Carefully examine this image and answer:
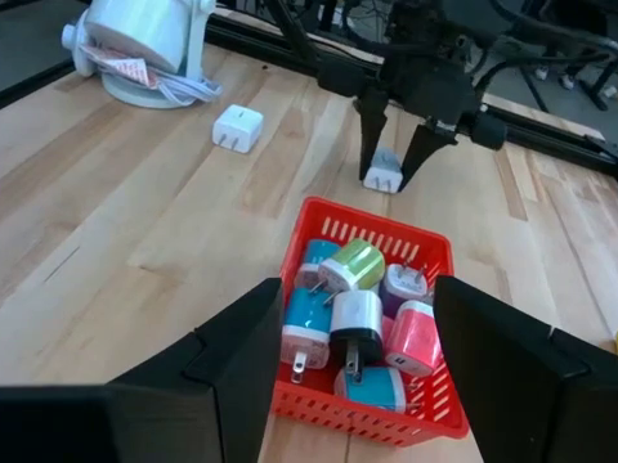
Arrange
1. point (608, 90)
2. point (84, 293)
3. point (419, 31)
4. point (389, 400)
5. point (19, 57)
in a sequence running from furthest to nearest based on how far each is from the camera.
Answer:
point (608, 90)
point (19, 57)
point (419, 31)
point (84, 293)
point (389, 400)

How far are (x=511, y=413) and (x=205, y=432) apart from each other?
0.050m

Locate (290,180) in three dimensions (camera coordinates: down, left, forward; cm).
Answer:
(-5.1, 1.8, 42.0)

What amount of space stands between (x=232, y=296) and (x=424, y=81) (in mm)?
238

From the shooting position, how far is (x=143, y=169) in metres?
0.382

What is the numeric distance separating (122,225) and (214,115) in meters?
0.198

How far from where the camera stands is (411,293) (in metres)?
0.287

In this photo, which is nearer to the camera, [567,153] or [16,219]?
[16,219]

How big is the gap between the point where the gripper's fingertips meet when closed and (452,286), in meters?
0.022

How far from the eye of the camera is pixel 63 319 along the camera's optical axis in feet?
0.864

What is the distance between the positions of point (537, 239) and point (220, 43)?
1.667ft

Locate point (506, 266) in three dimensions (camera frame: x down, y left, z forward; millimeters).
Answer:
(34, -191, 397)

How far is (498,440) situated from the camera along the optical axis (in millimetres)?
75

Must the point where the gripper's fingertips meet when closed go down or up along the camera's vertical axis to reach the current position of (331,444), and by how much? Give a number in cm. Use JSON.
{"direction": "down", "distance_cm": 10.6}

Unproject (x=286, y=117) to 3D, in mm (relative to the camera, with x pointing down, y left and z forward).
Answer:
(-139, 27, 511)

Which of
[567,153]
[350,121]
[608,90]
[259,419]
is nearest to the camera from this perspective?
[259,419]

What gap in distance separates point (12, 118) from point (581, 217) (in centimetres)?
62.2

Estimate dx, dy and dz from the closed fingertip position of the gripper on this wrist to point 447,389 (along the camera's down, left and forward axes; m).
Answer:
(0.069, -0.060, 0.119)

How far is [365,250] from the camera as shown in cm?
27.5

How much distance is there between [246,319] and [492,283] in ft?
1.132

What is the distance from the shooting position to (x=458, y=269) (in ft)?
1.240

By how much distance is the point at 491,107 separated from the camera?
66.1cm

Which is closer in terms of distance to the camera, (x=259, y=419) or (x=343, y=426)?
(x=259, y=419)

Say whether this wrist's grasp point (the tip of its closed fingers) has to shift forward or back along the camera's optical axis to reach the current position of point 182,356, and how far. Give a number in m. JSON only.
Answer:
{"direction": "back", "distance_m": 0.041}

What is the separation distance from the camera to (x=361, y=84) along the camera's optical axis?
37.2 cm

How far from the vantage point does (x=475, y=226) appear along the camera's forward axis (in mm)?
435

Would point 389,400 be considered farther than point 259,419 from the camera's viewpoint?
Yes
